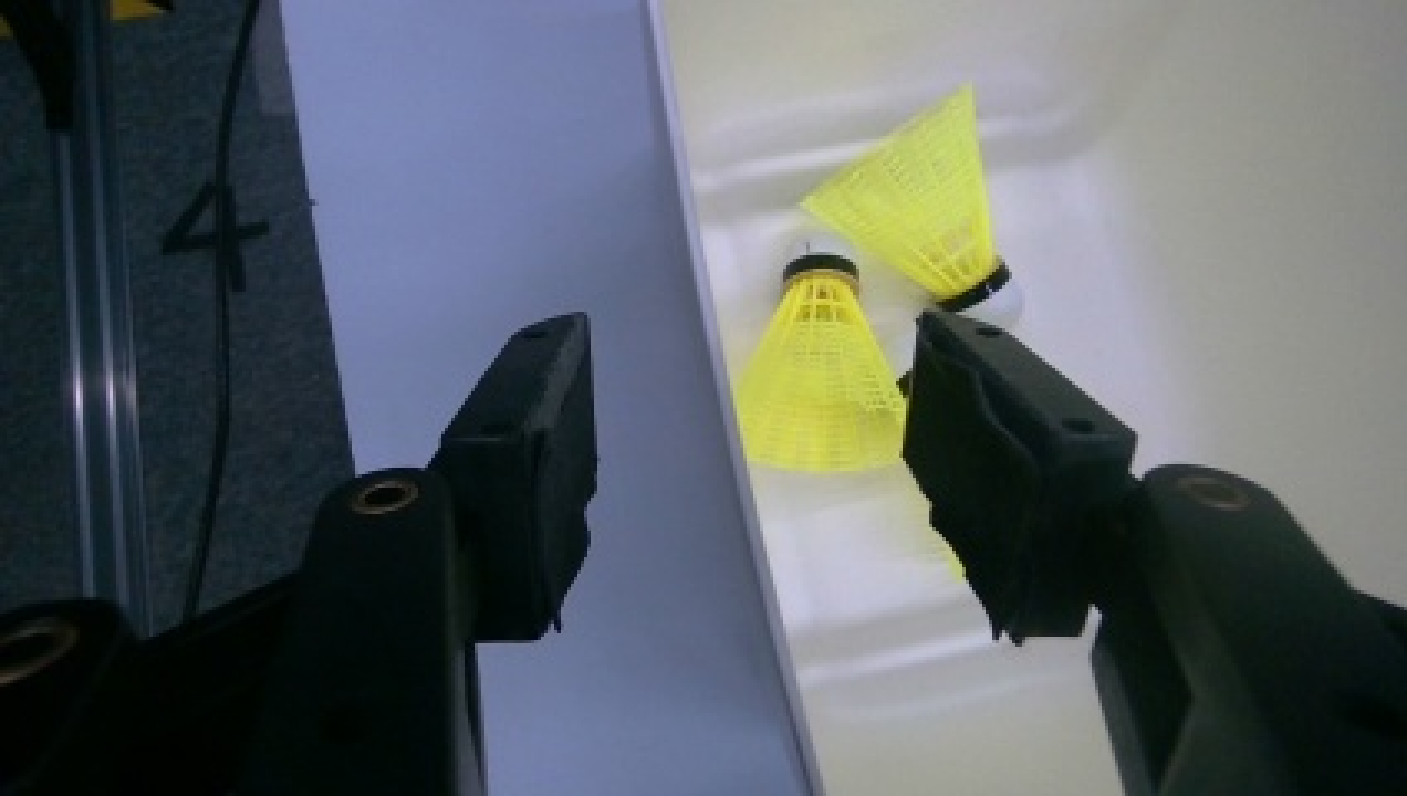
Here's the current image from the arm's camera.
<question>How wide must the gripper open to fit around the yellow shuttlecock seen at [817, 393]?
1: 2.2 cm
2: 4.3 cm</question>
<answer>2: 4.3 cm</answer>
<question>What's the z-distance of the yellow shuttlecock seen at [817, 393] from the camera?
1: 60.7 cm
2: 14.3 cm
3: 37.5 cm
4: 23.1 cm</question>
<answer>4: 23.1 cm</answer>
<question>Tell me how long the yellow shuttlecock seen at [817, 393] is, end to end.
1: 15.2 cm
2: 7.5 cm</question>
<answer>2: 7.5 cm</answer>
